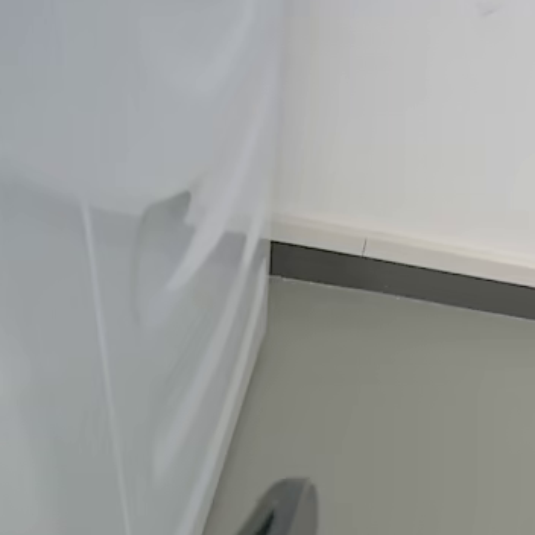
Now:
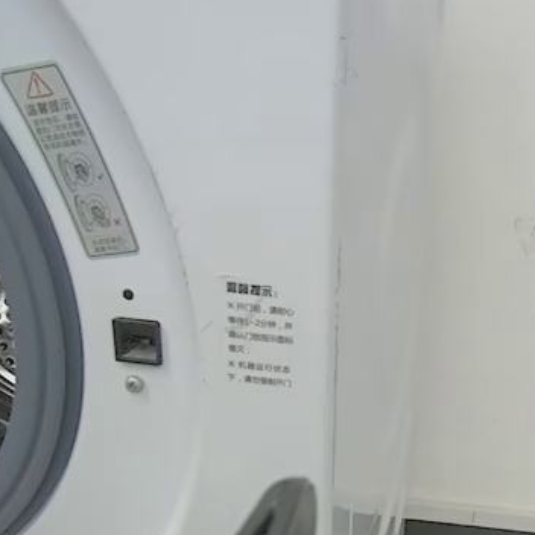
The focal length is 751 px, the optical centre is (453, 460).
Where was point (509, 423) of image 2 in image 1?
[415, 120]
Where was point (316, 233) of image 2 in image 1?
out of view
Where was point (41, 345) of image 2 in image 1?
out of view
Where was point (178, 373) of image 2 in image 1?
out of view
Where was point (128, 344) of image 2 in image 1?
out of view
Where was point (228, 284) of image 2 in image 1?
out of view
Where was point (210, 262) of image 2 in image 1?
out of view
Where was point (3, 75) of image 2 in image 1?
out of view
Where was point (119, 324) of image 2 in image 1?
out of view
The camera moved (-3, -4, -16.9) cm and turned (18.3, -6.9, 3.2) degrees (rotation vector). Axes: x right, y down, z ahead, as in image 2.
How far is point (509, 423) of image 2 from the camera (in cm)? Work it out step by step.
In image 1: (415, 120)
Lens distortion: small
With the camera's turn undone = (415, 120) rotated by (-18.3, 6.9, -3.2) degrees = (495, 380)
Parallax in y = 380 - 423 = -43 px
Pixels from centre = 380 - 460 = -80 px
Depth = (focal length × move down - pixels from centre × move ahead) / parallax = (751 × (-4) - (-80) × (-16.9)) / (-43) = (-3004 - 1352) / (-43) = -4356 / (-43) = 101.3 cm
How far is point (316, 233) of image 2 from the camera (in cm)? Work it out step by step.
In image 1: out of view, so can't triangulate
Estimated depth ≈ 31.2 cm
